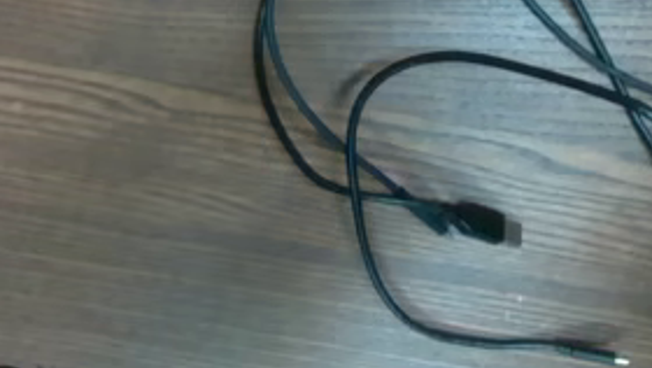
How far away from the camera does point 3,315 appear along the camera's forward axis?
16.24 inches

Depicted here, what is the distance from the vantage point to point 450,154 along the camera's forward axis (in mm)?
383

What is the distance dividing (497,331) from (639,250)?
0.086 metres

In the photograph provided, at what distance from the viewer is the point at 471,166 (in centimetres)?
38.3

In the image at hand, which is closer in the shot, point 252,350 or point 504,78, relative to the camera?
point 504,78

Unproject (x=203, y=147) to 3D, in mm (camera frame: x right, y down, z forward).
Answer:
(-60, -19, 391)

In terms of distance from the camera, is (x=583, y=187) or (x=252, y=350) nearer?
(x=583, y=187)

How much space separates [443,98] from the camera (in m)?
0.379

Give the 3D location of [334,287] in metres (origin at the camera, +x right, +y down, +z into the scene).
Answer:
(0.006, 0.053, 0.398)

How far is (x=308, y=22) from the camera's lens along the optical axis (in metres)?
0.378

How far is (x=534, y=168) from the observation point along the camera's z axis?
1.250 feet

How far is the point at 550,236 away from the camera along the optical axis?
1.266 feet

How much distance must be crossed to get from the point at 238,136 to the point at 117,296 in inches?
4.13

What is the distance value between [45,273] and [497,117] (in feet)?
0.801

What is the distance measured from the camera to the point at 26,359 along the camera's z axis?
0.416 m

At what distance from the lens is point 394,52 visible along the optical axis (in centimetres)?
37.7

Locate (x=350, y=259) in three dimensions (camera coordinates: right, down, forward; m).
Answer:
(0.014, 0.039, 0.395)

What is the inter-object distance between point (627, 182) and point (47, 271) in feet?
0.990

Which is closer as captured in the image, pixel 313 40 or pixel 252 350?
pixel 313 40

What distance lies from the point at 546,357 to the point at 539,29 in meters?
0.173

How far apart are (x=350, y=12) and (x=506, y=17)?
0.078 meters
